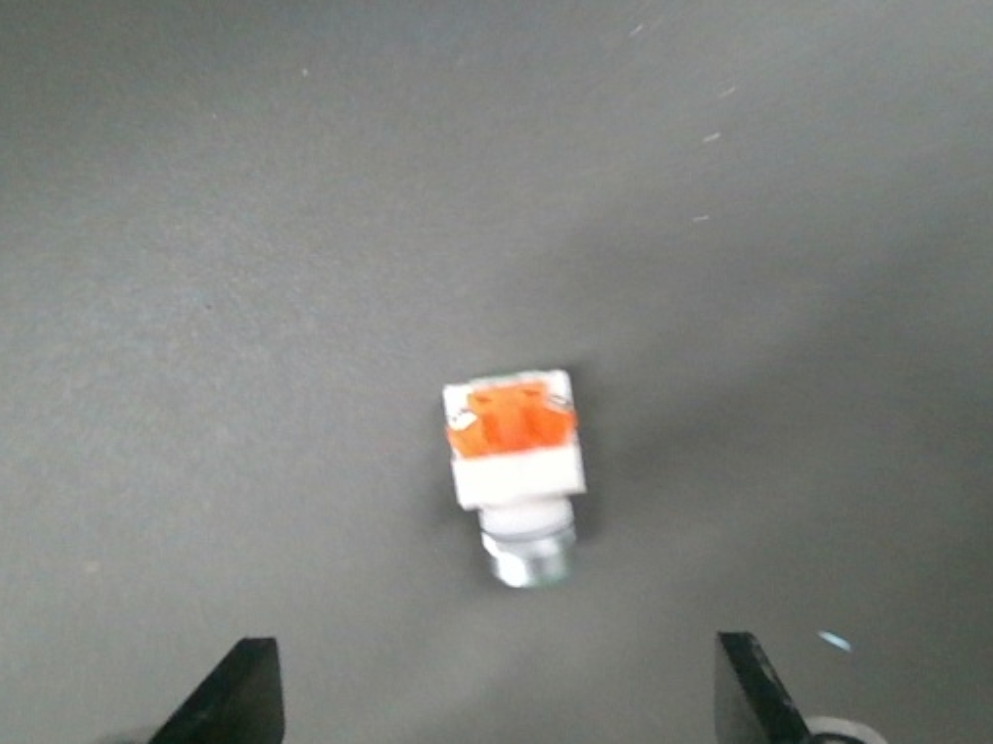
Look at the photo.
Right now, the grey-and-orange button at pixel (514,468) is 7.1cm from the gripper tips.
